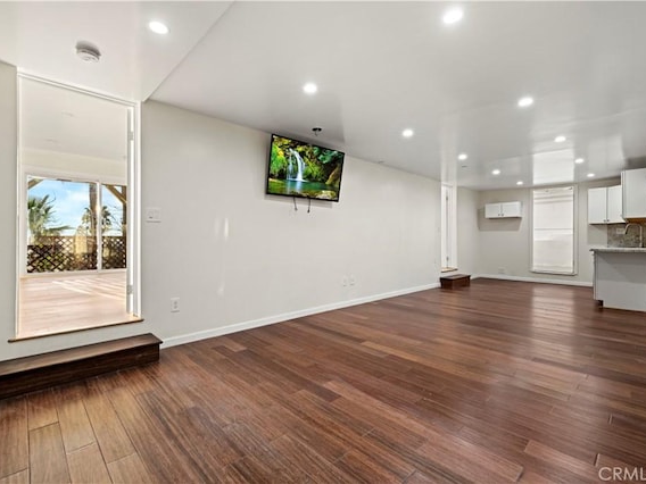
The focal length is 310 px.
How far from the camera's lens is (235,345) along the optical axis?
3255 mm

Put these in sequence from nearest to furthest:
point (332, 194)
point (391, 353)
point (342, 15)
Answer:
point (342, 15) < point (391, 353) < point (332, 194)

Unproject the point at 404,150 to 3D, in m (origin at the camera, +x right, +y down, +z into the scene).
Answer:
(1.27, -1.44, 4.93)

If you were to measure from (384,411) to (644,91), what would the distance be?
365cm

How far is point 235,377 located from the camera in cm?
251

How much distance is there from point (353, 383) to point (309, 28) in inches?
100.0

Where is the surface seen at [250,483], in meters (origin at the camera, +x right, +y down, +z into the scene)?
(-0.33, 1.11, 1.42)

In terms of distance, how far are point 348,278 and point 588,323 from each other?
10.8 feet

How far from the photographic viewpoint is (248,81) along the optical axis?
8.85 ft

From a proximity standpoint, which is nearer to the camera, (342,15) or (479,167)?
(342,15)

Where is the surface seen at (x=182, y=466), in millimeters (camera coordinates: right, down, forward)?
(-695, 1108, 1522)

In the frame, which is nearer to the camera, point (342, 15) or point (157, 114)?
point (342, 15)

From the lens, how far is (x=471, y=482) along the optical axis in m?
1.45

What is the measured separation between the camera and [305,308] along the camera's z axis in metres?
4.53

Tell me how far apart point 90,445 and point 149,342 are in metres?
1.22

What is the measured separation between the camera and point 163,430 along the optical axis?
181 centimetres

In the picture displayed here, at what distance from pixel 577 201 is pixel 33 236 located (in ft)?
41.3

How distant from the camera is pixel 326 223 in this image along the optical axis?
15.8 feet

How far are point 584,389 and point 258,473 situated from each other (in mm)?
2411

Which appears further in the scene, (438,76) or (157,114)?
(157,114)

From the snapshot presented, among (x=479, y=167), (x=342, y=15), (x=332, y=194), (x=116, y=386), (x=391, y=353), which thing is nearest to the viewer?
(x=342, y=15)

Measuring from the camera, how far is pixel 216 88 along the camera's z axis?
110 inches

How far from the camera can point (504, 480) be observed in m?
1.47
